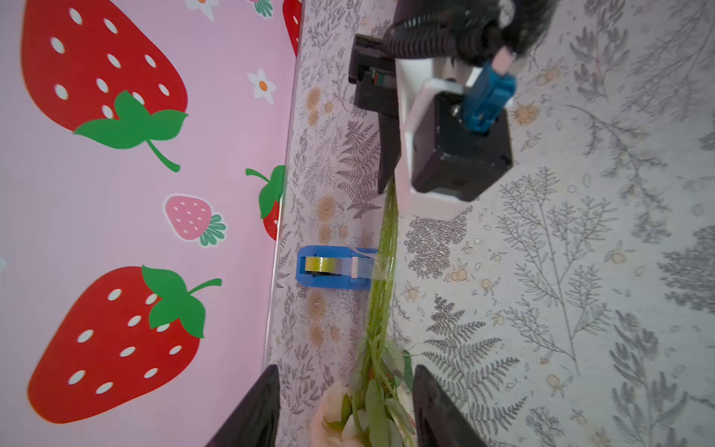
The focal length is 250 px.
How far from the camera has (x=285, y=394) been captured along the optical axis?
41.2 centimetres

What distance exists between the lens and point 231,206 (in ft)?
1.373

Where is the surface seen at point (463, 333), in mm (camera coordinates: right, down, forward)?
(118, 98, 258)

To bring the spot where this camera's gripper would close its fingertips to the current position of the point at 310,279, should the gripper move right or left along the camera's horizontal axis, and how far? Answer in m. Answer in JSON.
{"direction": "left", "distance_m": 0.054}

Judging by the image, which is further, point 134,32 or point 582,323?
point 134,32

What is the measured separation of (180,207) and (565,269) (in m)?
0.459

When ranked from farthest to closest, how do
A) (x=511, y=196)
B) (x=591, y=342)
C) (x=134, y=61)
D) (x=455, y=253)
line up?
(x=134, y=61) → (x=455, y=253) → (x=511, y=196) → (x=591, y=342)

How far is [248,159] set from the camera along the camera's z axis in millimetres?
450

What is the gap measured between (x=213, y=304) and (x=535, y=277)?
1.356 feet

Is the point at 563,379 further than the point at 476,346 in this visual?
No

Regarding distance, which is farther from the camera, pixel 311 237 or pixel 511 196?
pixel 311 237

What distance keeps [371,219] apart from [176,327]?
0.303m

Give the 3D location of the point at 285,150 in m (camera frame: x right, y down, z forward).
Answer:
(-0.130, -0.156, 0.512)

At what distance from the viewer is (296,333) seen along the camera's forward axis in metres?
0.415

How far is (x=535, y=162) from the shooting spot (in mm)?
240

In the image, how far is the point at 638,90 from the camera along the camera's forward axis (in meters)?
0.203

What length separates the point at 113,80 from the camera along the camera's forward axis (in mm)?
318

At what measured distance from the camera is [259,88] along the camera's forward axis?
18.92 inches

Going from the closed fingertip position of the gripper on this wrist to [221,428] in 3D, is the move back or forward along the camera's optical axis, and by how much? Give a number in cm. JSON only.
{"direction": "back", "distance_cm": 3.5}

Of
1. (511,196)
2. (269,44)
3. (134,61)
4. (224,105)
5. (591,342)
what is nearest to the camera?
(591,342)

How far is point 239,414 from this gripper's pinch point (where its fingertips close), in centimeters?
4.1

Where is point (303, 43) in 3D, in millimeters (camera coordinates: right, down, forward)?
(-95, -366, 519)

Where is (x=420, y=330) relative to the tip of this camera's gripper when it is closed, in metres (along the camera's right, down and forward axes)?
(0.081, 0.055, 0.191)

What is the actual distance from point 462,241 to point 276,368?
0.770 feet

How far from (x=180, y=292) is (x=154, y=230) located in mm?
86

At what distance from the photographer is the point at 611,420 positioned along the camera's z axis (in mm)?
188

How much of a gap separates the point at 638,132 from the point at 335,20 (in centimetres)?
46.5
